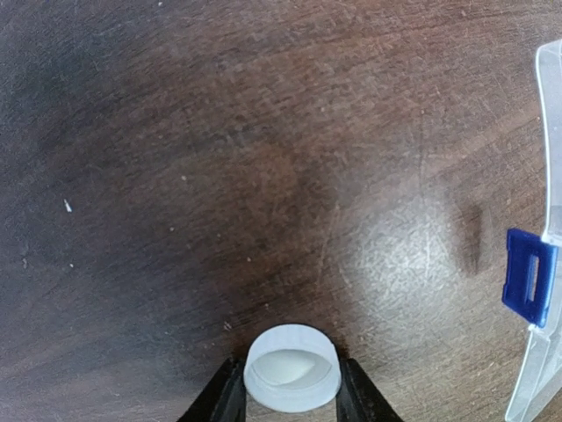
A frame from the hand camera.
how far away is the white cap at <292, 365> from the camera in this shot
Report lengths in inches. about 3.5 in
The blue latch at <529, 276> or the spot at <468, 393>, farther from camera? the spot at <468, 393>
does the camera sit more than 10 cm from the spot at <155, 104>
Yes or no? no
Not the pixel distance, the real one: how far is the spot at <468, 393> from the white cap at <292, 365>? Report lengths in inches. about 3.4 in
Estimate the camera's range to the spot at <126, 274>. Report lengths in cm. about 8.6 cm
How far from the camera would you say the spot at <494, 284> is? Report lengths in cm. about 8.7 cm
